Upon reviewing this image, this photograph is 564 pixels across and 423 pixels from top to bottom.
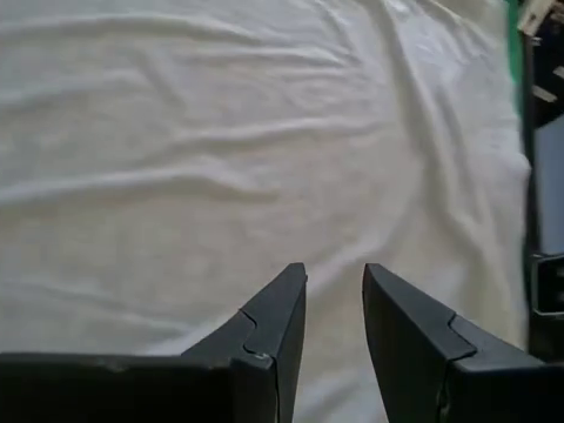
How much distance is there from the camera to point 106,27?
0.800 ft

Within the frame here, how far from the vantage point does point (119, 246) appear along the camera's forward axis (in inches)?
7.89

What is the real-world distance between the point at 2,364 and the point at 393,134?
0.297 meters

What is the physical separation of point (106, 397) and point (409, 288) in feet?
0.219

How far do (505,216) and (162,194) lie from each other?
0.886ft

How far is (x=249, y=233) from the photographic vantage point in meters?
0.227

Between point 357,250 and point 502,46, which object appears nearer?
point 357,250

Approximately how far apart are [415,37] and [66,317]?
1.177ft

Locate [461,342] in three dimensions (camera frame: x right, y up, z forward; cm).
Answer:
(2.9, -2.1, 6.1)

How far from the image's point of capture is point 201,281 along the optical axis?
0.208 metres

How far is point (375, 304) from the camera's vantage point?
86mm

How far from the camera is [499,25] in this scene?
41.5 cm

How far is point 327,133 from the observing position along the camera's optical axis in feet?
0.906

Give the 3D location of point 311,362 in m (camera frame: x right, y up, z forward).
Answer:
(0.017, -0.085, 0.212)

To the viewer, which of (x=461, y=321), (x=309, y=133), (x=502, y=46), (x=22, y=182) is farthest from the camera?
(x=502, y=46)

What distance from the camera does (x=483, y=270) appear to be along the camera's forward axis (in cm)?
28.1

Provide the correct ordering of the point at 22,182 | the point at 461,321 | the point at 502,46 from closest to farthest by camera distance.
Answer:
the point at 461,321 → the point at 22,182 → the point at 502,46

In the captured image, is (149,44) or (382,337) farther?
(149,44)

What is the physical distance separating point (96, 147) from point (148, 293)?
8.7cm

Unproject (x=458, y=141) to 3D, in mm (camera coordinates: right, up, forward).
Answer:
(152, 60, 324)

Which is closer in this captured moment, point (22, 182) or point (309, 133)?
point (22, 182)

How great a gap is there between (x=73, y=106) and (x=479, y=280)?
0.293 meters

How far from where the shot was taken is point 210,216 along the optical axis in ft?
0.731
